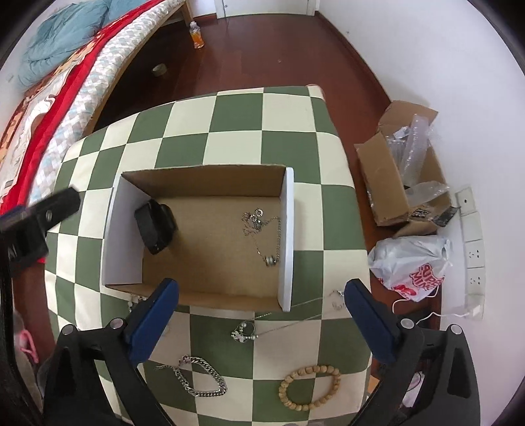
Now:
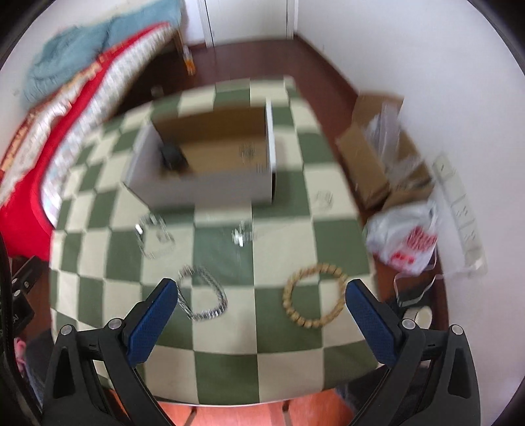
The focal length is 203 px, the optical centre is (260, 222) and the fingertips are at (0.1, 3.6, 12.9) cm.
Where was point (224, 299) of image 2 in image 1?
[223, 385]
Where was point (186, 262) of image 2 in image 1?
[185, 353]
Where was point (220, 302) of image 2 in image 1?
[219, 386]
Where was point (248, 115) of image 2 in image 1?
[260, 175]
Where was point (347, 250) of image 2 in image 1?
[351, 353]
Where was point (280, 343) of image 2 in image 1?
[273, 418]
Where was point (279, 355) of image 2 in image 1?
[271, 422]
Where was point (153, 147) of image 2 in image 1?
[126, 214]
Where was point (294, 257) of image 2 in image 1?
[295, 356]
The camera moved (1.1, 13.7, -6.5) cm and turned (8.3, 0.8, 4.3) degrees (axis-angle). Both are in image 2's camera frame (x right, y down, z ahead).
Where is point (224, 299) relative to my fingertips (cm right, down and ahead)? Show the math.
Same point in image 1: (223, 385)
Lens distortion: too large to triangulate
Estimated depth ≈ 21.7 cm
Right of the camera ≈ -4.1 cm
Down from the camera ≈ 8.8 cm
Offset = (right, down, depth) - fingertips = (-4.1, 8.8, 21.7) - (0.1, 3.6, 12.9) = (-4.2, 5.2, 8.8) cm
Between the fingers? no
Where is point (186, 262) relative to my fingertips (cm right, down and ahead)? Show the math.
Same point in image 1: (185, 353)
Lens distortion: too large to triangulate
Estimated depth ≈ 23.4 cm
Right of the camera ≈ -9.2 cm
Down from the camera ≈ 4.9 cm
Offset = (right, down, depth) - fingertips = (-9.2, 4.9, 23.4) - (0.1, 3.6, 12.9) = (-9.3, 1.3, 10.5) cm
Between the fingers? no
